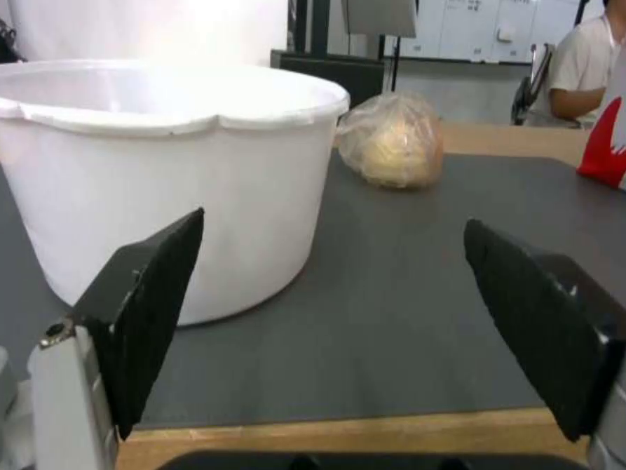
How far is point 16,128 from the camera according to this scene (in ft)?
0.48

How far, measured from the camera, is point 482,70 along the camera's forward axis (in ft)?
9.70

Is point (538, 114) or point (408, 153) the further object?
point (538, 114)

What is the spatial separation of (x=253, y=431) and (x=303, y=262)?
0.11m

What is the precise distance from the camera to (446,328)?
0.688 feet

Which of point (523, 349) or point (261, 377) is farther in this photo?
point (261, 377)

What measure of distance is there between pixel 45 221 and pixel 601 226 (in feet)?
1.54

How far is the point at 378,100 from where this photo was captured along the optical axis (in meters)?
0.39

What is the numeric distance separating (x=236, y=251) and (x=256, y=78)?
0.18 m

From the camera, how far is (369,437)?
0.16m

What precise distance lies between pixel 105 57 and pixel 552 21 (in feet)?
10.82

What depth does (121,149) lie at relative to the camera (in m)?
0.14

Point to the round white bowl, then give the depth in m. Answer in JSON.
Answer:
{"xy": [160, 174], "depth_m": 0.150}

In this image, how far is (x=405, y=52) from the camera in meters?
2.68

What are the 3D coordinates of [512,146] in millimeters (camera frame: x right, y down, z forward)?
(370, -123, 631)

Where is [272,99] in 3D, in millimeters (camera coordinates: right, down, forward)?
(-38, -94, 315)

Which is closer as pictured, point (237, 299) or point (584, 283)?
point (584, 283)

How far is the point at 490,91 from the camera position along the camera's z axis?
3.02 m
